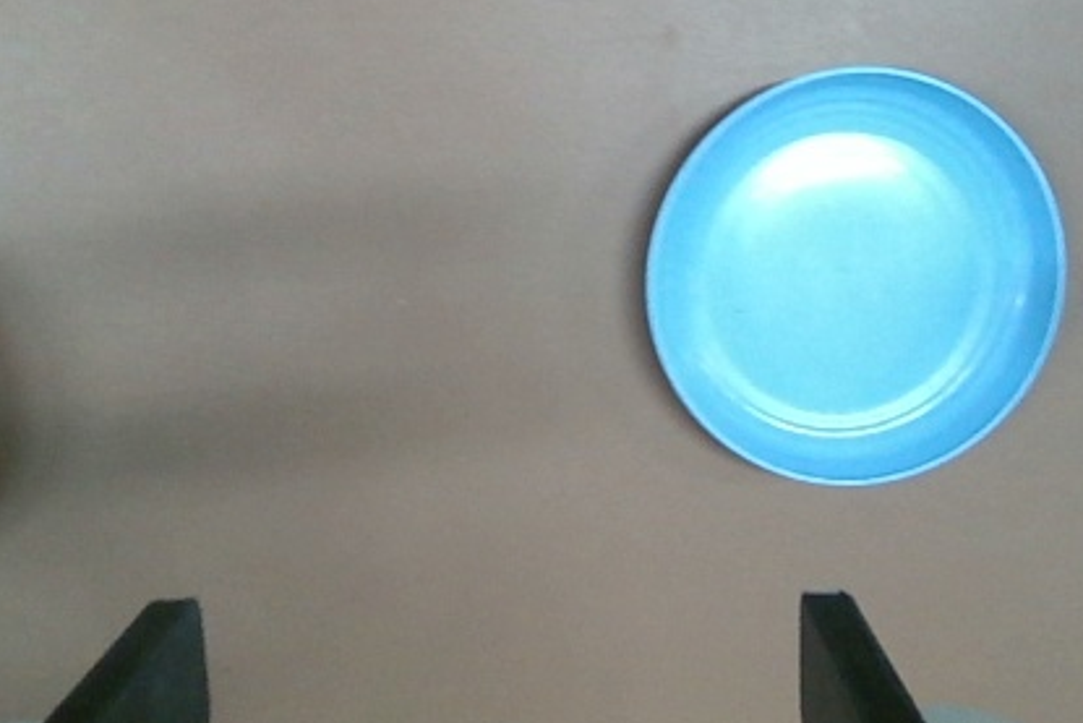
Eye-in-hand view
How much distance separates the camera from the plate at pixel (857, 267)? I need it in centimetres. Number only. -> 48.3
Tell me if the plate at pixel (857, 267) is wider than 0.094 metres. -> Yes.
